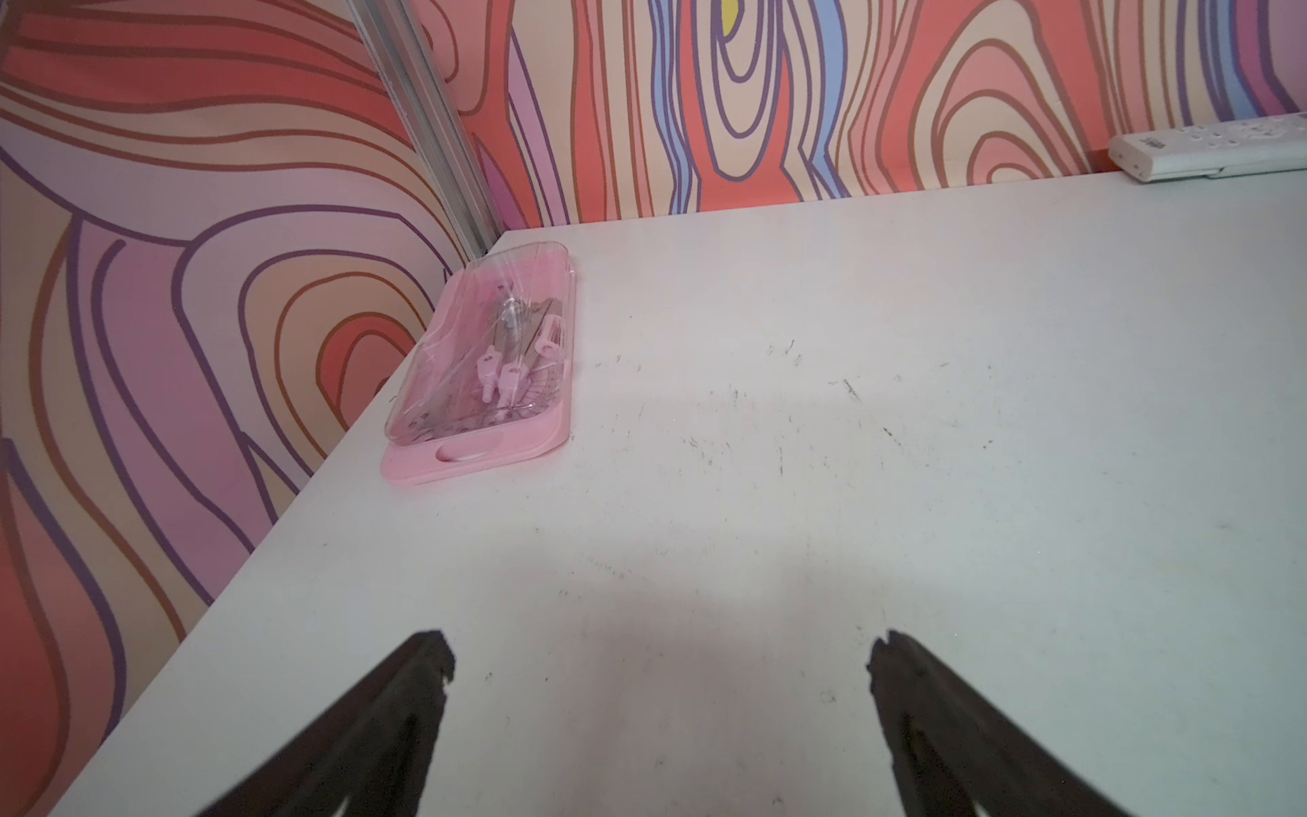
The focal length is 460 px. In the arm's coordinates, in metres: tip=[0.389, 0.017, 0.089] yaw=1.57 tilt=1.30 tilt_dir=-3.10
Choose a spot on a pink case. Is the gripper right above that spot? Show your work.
Pink case: at (487, 368)
Where the gripper would land: (701, 758)
Offset right in the image ≈ -0.119 m
Offset up in the image ≈ 0.191 m
Image right, in the arm's axes = (cos(yaw), sin(yaw)) = (cos(1.57), sin(1.57)) = (0.001, 1.000)
Image up, in the arm's axes = (-sin(yaw), cos(yaw)) = (-1.000, 0.001)
Move = offset right * image right + offset up * image up = -0.119 * (0.001, 1.000) + 0.191 * (-1.000, 0.001) = (-0.191, -0.119) m
New position = tip + move = (0.389, 0.017) + (-0.191, -0.119) = (0.198, -0.102) m
Length of the move = sqrt((-0.191)^2 + (-0.119)^2) = 0.225 m
Lined up (within 0.02 m)? 0.225 >= 0.02, so no
